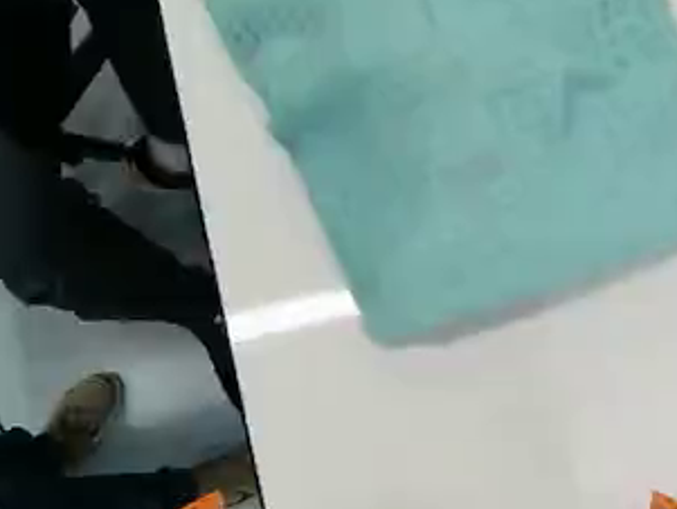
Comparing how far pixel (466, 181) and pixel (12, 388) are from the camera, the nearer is pixel (466, 181).
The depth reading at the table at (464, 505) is 19.6 cm.
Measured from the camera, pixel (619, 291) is 20.1 cm away.
